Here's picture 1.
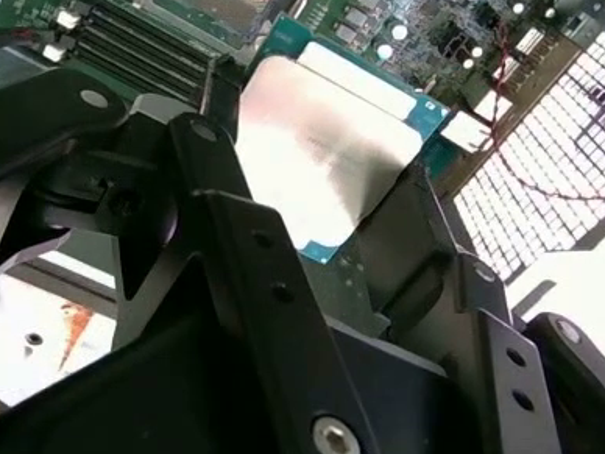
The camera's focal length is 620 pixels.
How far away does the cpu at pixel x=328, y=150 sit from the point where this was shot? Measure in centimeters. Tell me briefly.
It's roughly 14.5cm from the lens.
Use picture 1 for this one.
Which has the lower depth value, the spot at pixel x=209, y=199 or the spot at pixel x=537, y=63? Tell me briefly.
Should be the spot at pixel x=209, y=199.
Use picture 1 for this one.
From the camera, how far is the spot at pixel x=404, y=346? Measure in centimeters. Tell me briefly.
Somewhere near 12.0cm.
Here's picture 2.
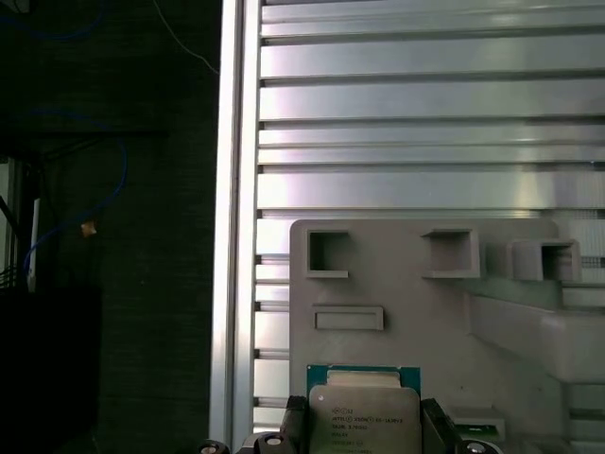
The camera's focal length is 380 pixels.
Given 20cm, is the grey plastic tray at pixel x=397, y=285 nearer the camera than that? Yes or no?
No
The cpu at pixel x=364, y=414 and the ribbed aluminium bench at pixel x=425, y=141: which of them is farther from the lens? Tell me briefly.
the ribbed aluminium bench
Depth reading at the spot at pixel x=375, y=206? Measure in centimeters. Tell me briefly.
31.8cm.
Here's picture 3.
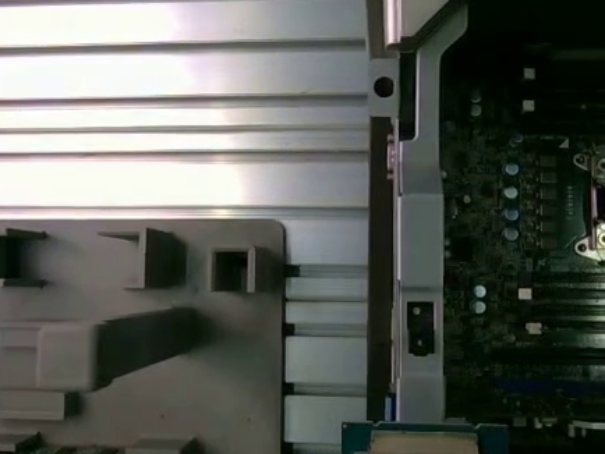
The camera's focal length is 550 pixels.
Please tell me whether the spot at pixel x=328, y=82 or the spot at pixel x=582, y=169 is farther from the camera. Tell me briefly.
The spot at pixel x=328, y=82 sits farther back.
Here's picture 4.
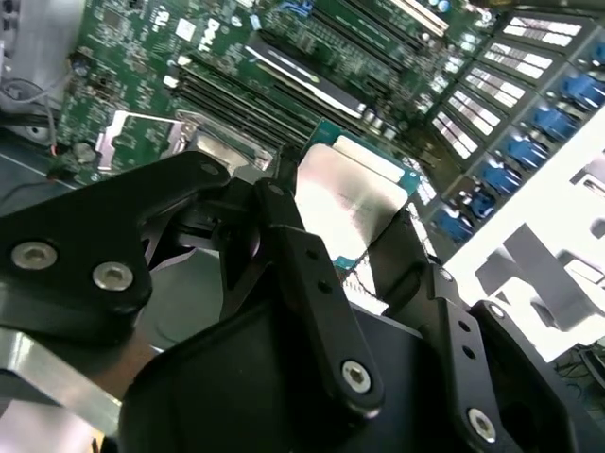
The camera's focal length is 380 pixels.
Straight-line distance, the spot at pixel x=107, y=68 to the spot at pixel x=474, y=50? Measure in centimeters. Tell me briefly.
~30.2cm
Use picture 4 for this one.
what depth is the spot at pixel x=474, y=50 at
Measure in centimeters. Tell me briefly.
Around 29.6cm.
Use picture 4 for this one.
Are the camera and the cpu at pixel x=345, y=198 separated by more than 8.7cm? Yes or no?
Yes
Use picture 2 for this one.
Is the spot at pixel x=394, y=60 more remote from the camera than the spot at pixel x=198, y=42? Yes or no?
No
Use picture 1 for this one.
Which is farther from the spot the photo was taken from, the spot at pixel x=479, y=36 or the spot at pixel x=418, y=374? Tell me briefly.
I'd go with the spot at pixel x=479, y=36.
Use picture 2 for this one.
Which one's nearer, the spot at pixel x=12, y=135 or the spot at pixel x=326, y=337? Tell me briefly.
The spot at pixel x=326, y=337 is nearer.
